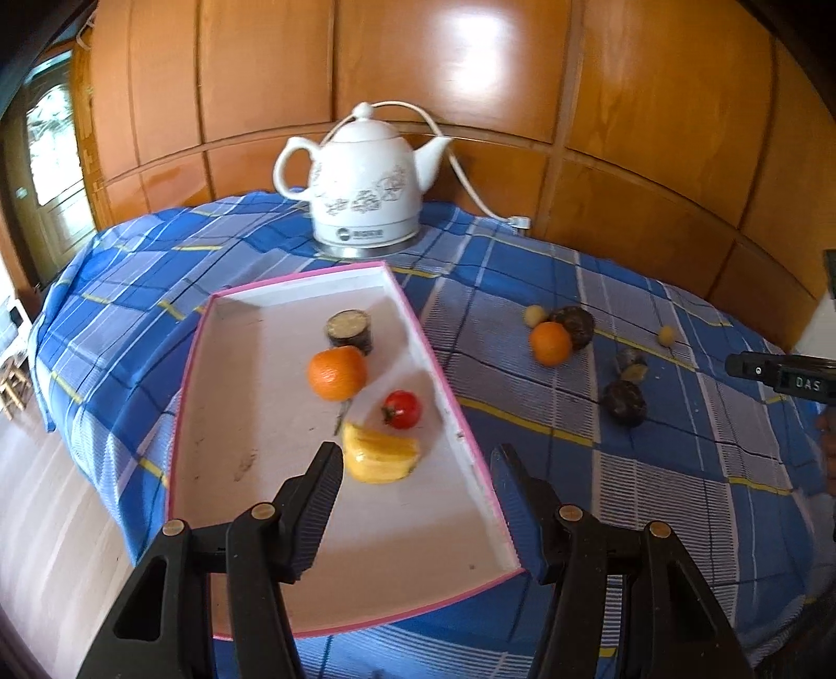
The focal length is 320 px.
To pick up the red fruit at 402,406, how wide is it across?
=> 2.5 cm
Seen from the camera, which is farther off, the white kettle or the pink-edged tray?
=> the white kettle
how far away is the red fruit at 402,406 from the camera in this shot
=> 20.0 cm
